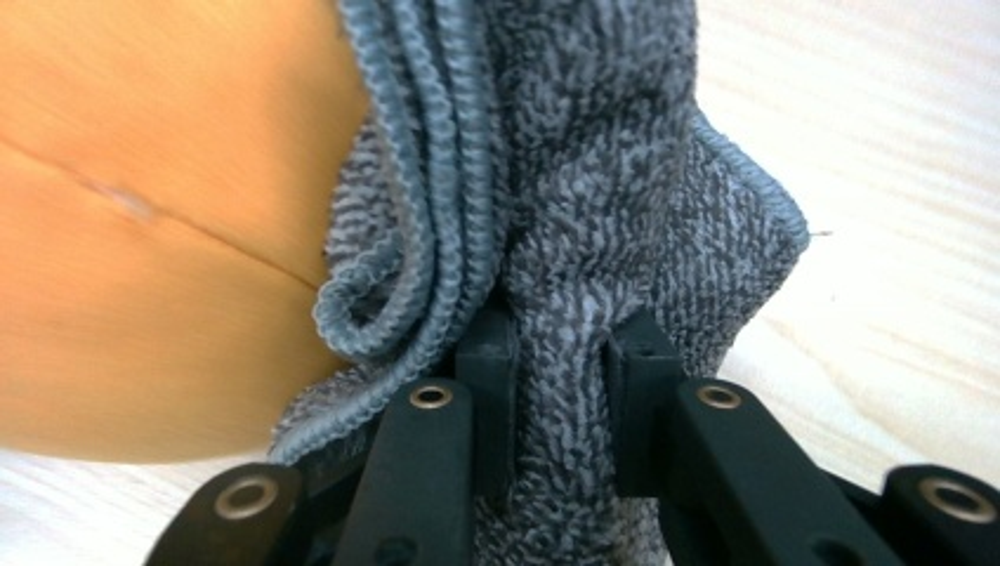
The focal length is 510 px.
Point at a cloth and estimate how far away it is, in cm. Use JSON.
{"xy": [637, 220], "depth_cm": 8.2}
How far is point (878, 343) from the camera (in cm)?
16.2
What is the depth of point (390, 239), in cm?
8.3
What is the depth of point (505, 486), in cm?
7.7
